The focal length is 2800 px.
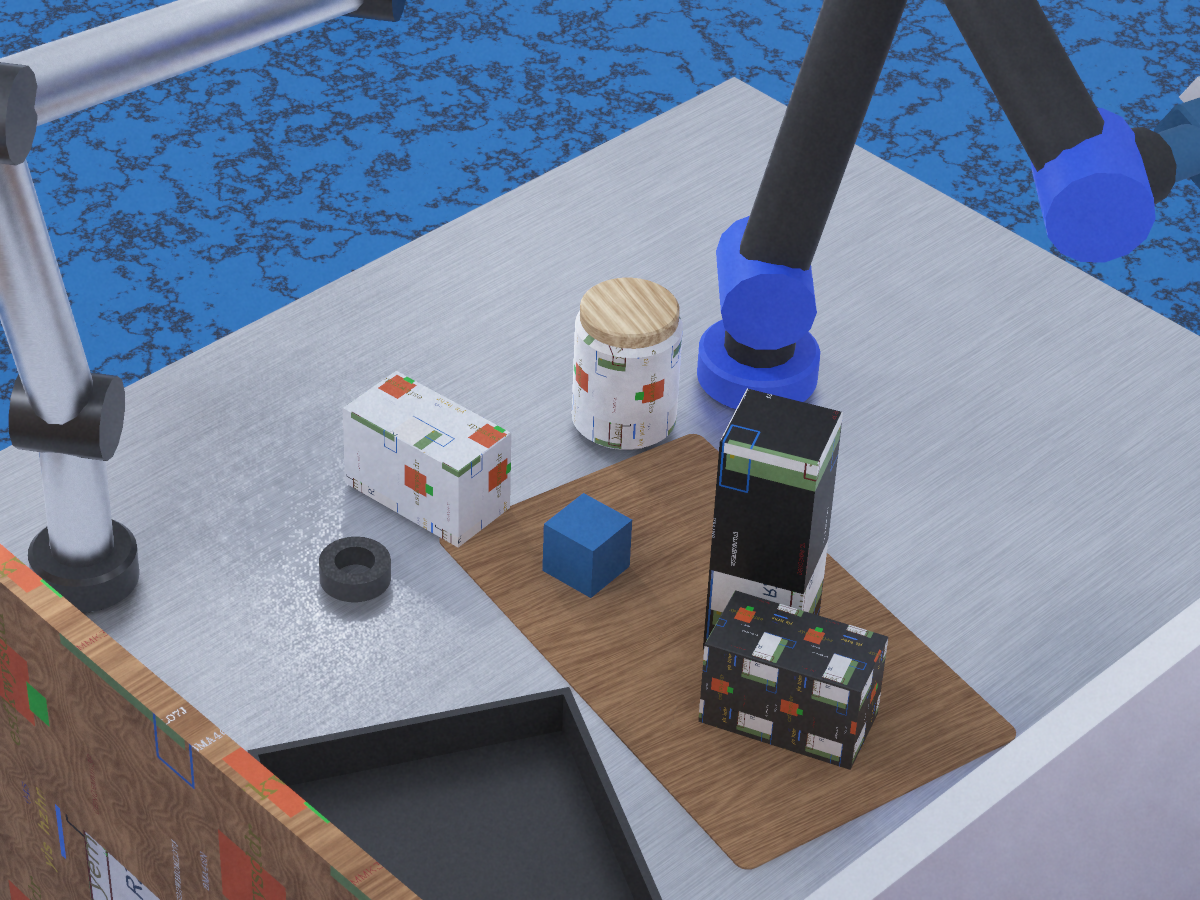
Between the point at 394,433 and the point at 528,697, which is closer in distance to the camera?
the point at 528,697

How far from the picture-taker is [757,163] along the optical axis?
269.3 centimetres

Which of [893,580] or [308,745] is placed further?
[893,580]

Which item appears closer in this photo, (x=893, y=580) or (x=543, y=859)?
(x=543, y=859)

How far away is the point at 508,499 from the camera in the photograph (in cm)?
227.7

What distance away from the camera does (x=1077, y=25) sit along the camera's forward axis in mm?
4663

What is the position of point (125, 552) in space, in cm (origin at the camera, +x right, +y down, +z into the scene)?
(-36.9, 8.0, 217.9)

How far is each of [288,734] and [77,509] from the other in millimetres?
238

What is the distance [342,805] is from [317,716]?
96mm

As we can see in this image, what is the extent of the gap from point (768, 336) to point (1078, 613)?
13.90 inches

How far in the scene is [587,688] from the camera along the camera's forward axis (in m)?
2.128

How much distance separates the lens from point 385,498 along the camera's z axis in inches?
89.62

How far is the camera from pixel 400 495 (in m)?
2.261

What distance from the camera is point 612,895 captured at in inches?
77.48

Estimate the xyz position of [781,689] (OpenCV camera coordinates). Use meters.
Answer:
(0.133, 0.175, 2.050)

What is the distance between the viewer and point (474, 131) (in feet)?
14.272

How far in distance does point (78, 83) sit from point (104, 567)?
0.457m

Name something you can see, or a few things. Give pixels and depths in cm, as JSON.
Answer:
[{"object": "block", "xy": [587, 545], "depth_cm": 218.0}]
